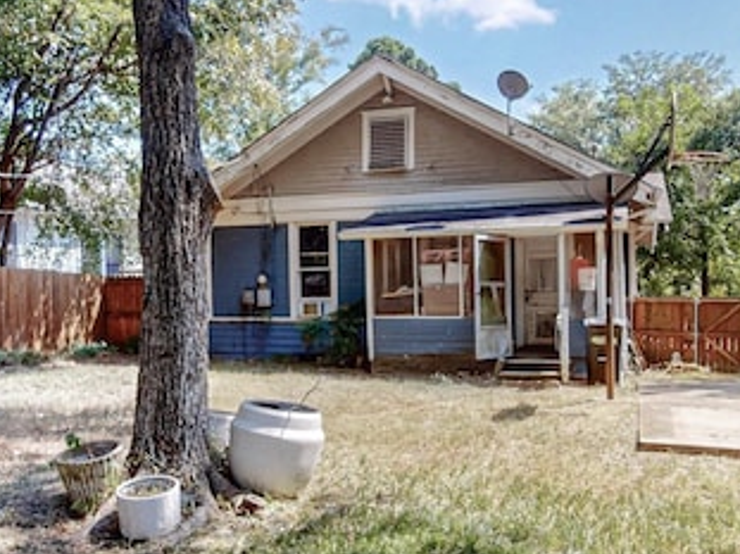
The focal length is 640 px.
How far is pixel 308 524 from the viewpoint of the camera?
3862 millimetres

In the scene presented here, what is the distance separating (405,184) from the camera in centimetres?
1214

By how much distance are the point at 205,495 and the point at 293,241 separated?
894 centimetres

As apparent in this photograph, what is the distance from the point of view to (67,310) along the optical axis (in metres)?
15.3

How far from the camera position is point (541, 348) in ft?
39.6

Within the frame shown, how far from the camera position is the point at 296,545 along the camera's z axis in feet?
11.6

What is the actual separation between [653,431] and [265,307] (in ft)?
26.6

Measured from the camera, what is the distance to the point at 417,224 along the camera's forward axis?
11.2 metres

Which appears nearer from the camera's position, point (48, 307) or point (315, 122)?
point (315, 122)

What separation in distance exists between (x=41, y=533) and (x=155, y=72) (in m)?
2.95

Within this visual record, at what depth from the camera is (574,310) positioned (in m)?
11.1

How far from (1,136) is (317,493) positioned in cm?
1534

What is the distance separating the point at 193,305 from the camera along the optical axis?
4166mm

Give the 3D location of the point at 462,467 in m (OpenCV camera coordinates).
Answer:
(0.73, 1.54, 5.11)

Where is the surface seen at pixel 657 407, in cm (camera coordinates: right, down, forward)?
(342, 158, 772)

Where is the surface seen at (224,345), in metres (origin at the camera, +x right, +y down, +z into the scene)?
(-3.01, 1.44, 12.99)

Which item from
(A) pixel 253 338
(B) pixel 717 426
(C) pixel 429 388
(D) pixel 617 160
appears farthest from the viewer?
(D) pixel 617 160

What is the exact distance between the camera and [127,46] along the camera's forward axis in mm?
14841

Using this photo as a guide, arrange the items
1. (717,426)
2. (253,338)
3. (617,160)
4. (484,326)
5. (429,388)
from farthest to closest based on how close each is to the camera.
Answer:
1. (617,160)
2. (253,338)
3. (484,326)
4. (429,388)
5. (717,426)

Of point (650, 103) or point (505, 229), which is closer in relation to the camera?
point (505, 229)

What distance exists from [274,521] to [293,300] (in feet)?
28.9

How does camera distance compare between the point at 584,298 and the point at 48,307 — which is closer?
the point at 584,298

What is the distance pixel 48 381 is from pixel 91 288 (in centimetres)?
664
